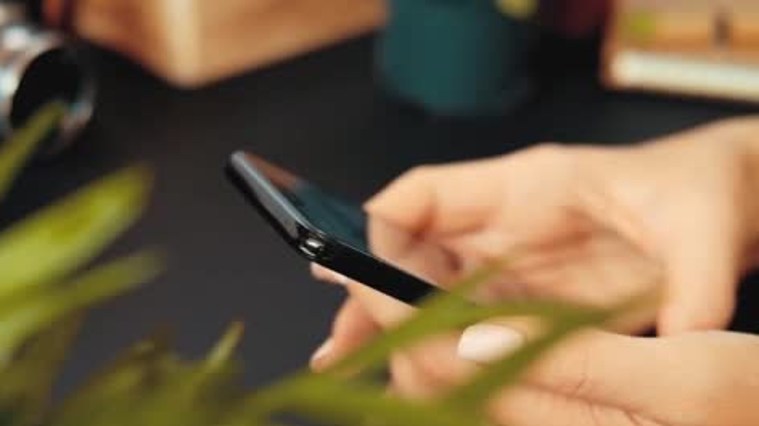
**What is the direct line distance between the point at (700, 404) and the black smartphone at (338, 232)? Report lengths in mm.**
166

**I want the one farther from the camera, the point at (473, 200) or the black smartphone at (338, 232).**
point at (473, 200)

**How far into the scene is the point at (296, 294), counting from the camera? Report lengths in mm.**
797

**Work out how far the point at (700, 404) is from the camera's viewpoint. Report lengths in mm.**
610

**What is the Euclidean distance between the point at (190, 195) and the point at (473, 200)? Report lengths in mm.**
180

